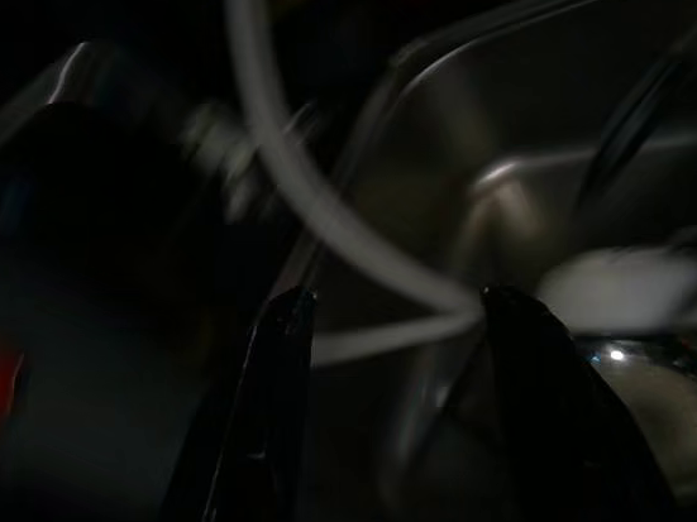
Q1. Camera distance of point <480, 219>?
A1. about 22.1 inches

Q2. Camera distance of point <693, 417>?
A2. about 12.9 inches

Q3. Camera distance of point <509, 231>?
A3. about 21.5 inches

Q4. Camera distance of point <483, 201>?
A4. about 22.5 inches

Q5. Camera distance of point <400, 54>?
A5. about 20.1 inches

